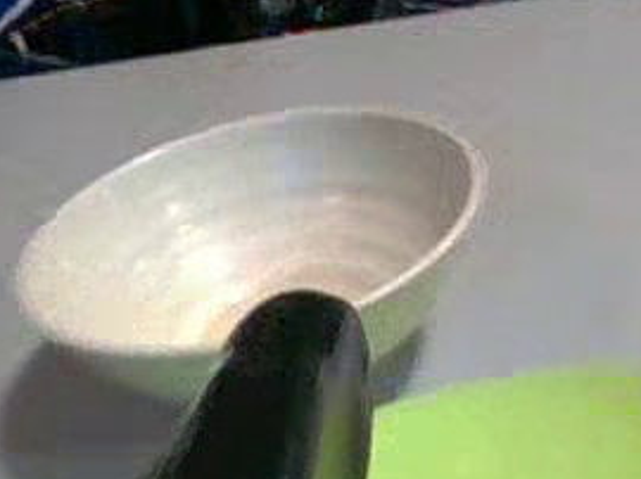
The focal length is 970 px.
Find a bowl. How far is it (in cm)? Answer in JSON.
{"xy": [250, 231], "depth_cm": 37.8}
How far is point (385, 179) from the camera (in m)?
0.357
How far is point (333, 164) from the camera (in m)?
0.368
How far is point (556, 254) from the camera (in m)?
0.370
